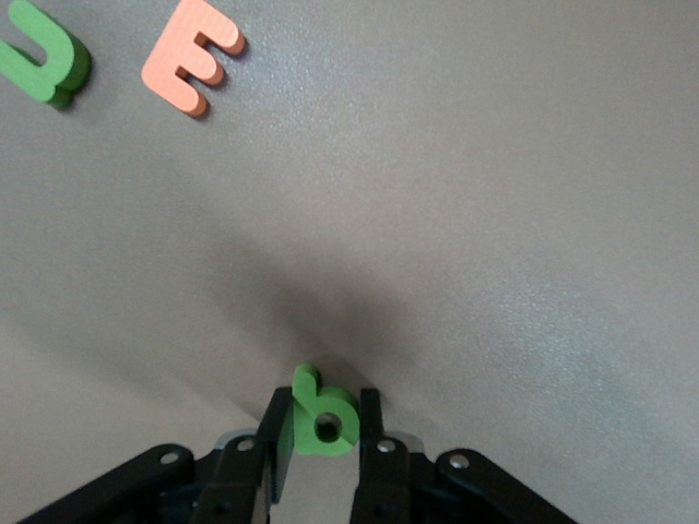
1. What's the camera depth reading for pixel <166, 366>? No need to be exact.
Roughly 0.15 meters.
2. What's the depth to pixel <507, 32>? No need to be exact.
Roughly 0.13 meters.
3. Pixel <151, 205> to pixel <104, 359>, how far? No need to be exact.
Roughly 0.06 meters.
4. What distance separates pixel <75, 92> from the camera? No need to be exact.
Roughly 0.14 meters.
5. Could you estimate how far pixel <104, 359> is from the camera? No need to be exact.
Roughly 0.15 meters.
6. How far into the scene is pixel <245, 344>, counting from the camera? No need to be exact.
Roughly 0.15 meters.
